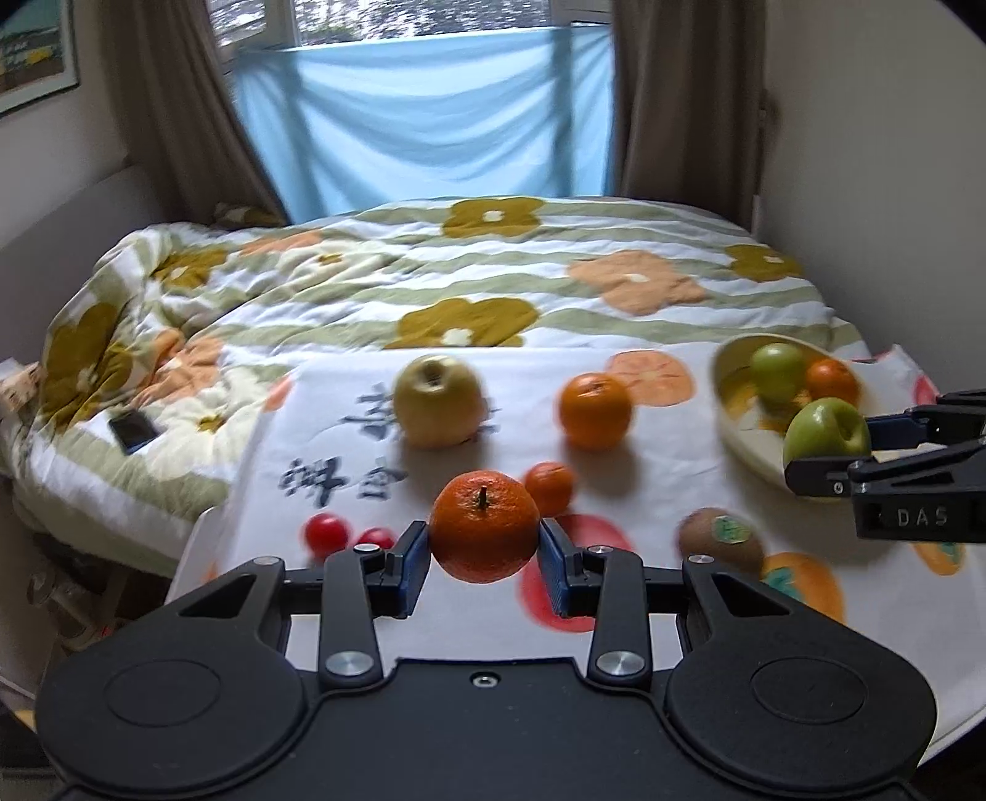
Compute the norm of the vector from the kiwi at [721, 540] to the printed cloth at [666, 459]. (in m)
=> 0.101m
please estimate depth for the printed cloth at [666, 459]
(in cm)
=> 33.1cm
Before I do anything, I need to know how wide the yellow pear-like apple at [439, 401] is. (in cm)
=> 6.5cm
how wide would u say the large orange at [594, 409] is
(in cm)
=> 5.7cm
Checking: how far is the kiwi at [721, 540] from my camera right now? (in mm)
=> 238mm
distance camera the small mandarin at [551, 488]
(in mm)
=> 291mm
